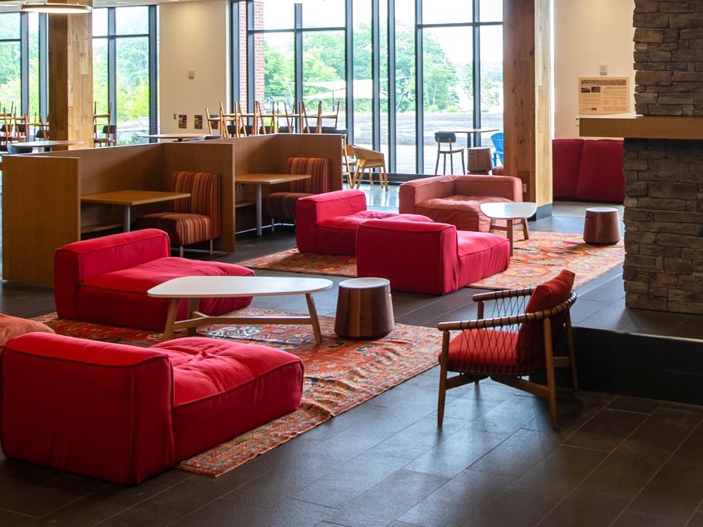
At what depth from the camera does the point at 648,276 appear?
590 cm

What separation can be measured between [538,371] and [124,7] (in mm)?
16957

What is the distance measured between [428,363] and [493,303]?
163 cm

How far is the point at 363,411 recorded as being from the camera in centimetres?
510

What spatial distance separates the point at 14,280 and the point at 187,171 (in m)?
2.20

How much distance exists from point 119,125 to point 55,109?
7322mm

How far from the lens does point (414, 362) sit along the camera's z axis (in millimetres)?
5933

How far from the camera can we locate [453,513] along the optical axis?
12.6ft

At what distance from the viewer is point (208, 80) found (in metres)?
18.8

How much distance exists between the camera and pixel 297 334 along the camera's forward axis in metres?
6.59

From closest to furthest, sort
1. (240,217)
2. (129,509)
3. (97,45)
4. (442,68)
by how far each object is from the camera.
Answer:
(129,509)
(240,217)
(442,68)
(97,45)

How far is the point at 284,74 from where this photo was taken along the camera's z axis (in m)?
18.4

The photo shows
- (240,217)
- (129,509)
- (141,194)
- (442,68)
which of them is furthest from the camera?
(442,68)

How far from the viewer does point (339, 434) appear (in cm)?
476

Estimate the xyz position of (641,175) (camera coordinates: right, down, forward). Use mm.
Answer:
(1672, -508, 5862)

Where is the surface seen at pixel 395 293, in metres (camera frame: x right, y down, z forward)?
(0.34, 0.24, 7.92)

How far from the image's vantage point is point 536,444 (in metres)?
4.59

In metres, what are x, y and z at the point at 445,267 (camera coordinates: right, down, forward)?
(0.72, 0.03, 7.77)

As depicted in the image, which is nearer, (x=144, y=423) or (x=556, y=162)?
(x=144, y=423)

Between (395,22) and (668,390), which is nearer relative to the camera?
(668,390)

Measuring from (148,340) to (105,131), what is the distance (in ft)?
39.2

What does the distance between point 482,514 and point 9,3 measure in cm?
1751
